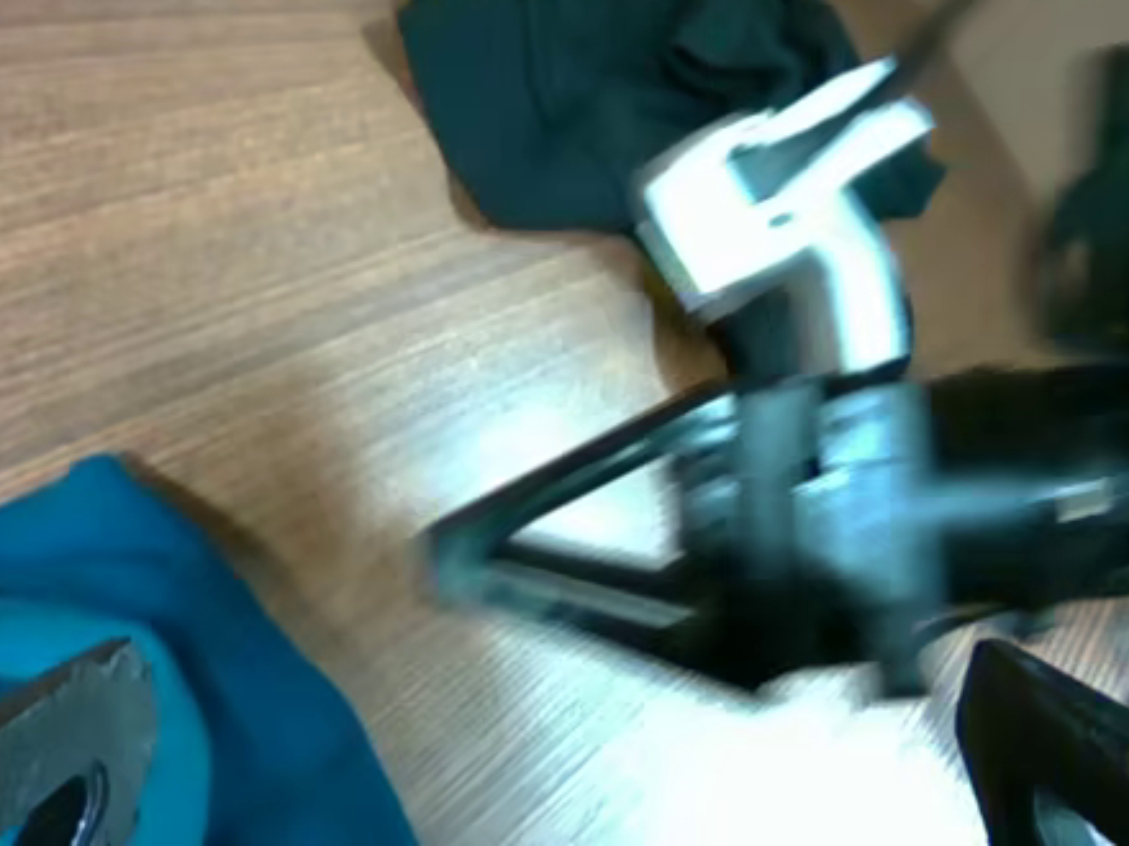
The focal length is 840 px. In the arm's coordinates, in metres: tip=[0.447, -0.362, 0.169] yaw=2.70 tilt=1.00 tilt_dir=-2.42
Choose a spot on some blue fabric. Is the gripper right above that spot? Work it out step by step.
Blue fabric: at (85, 549)
Where the gripper would land: (253, 720)
Gap right in the picture ≈ -0.045 m
Gap up in the picture ≈ 0.039 m
Picture right, in the arm's axes = (cos(yaw), sin(yaw)) = (cos(2.70), sin(2.70)) = (-0.904, 0.427)
Picture up, in the arm's axes = (-sin(yaw), cos(yaw)) = (-0.427, -0.904)
Move = gap right × picture right + gap up × picture up = -0.045 × (-0.904, 0.427) + 0.039 × (-0.427, -0.904) = (0.024, -0.054) m
New position = tip + move = (0.447, -0.362) + (0.024, -0.054) = (0.471, -0.416) m
Distance to move = √(0.024² + (-0.054)²) = 0.059 m
Lined up (within 0.02 m)? 0.059 ≥ 0.02, so no
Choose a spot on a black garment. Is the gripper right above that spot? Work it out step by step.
Black garment: at (588, 55)
Where the gripper would land: (253, 720)
Gap right in the picture ≈ 0.101 m
Gap up in the picture ≈ 0.280 m
Picture right, in the arm's axes = (cos(yaw), sin(yaw)) = (cos(2.70), sin(2.70)) = (-0.904, 0.427)
Picture up, in the arm's axes = (-sin(yaw), cos(yaw)) = (-0.427, -0.904)
Move = gap right × picture right + gap up × picture up = 0.101 × (-0.904, 0.427) + 0.280 × (-0.427, -0.904) = (-0.211, -0.210) m
New position = tip + move = (0.447, -0.362) + (-0.211, -0.210) = (0.236, -0.572) m
Distance to move = √((-0.211)² + (-0.210)²) = 0.298 m
Lined up (within 0.02 m)? 0.298 ≥ 0.02, so no
